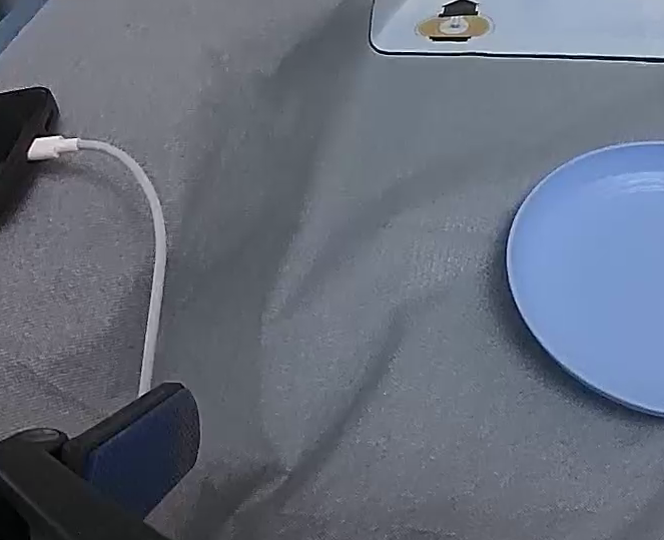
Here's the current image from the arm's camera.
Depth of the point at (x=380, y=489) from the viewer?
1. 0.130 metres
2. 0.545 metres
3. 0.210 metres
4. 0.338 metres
4. 0.338 metres
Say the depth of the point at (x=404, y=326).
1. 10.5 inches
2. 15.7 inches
2. 15.7 inches
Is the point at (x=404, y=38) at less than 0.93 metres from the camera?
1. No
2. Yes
2. Yes
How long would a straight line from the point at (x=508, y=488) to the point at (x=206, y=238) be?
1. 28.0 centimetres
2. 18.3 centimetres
2. 18.3 centimetres
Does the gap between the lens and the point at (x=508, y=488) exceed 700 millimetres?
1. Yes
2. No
2. No
